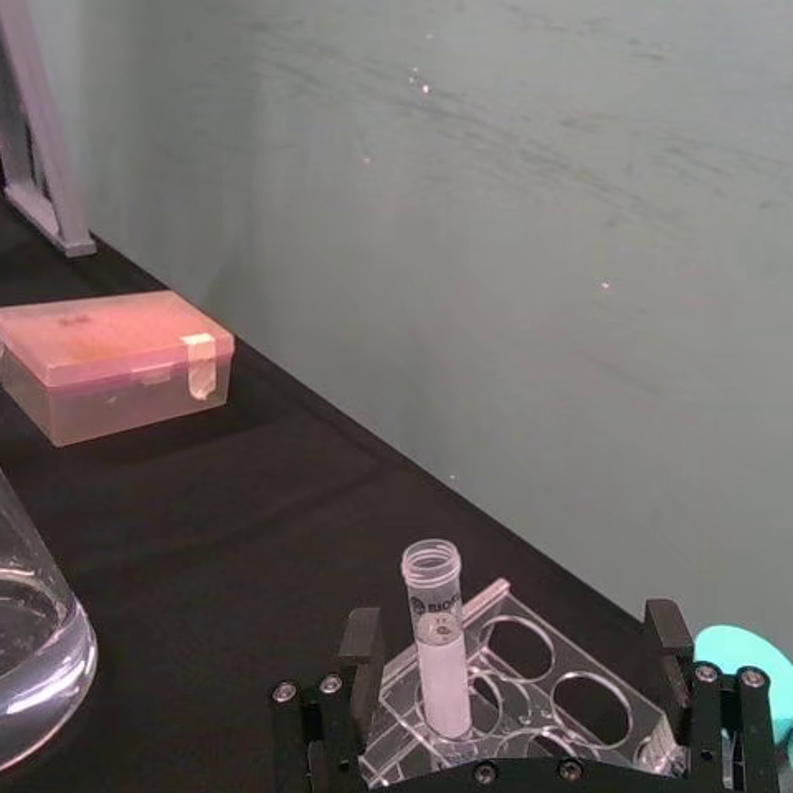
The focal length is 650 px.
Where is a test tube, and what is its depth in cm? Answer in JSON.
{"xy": [432, 636], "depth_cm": 20.5}
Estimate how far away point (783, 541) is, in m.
0.671
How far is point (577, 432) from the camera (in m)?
0.787
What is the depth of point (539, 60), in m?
0.691
